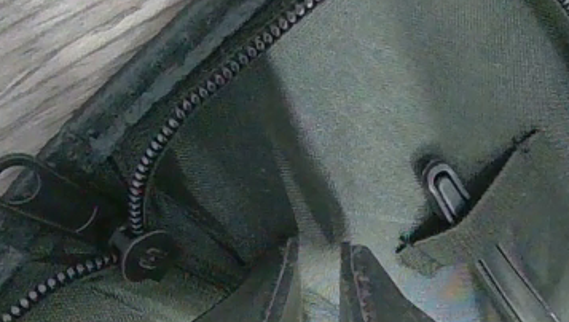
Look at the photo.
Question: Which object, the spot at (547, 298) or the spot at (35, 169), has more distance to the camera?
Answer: The spot at (547, 298) is further.

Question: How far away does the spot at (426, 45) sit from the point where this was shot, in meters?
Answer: 0.13 m.

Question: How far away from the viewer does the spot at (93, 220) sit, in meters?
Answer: Roughly 0.12 m from the viewpoint.

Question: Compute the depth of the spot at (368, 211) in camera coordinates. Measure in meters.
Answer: 0.15 m, roughly.

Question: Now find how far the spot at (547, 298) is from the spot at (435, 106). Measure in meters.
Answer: ~0.08 m

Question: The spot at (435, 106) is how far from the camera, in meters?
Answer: I'd estimate 0.14 m.

